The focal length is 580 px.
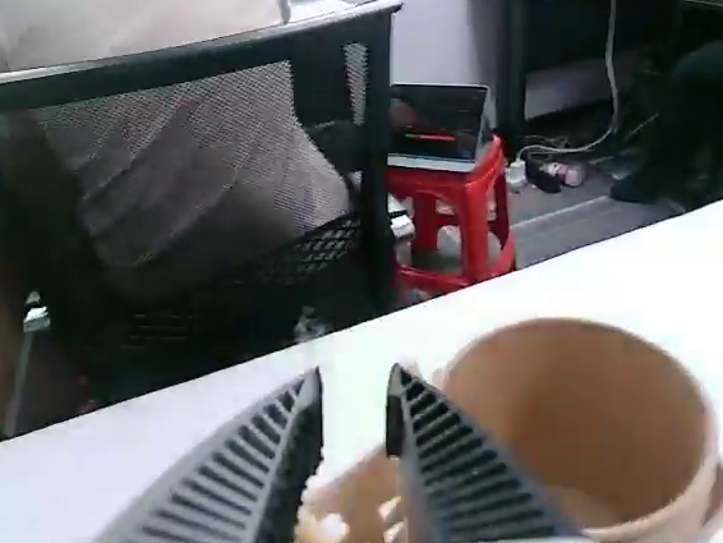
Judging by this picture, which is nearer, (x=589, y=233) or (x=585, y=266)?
(x=585, y=266)

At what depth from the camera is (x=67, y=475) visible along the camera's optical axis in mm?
409

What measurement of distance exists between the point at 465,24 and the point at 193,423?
1865 millimetres

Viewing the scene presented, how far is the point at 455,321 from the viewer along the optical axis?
1.511 ft

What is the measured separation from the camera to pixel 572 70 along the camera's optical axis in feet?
6.899

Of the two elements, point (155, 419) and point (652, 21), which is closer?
point (155, 419)

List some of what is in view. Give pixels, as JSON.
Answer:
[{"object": "tan paper cup", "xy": [585, 424]}]

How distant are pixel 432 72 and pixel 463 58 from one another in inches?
4.67

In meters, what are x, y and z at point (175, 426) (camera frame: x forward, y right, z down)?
(0.426, -0.137, 0.114)

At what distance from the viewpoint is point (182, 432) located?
421 millimetres

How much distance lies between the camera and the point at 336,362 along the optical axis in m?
0.448

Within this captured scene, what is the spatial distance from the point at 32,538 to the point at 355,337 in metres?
0.258

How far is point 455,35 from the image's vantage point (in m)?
1.970

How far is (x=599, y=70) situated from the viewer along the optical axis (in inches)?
83.88

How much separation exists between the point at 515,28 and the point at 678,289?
5.552 ft

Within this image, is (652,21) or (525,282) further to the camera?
(652,21)

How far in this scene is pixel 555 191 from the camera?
6.261ft

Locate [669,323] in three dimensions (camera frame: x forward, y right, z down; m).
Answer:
(0.424, 0.224, 0.038)
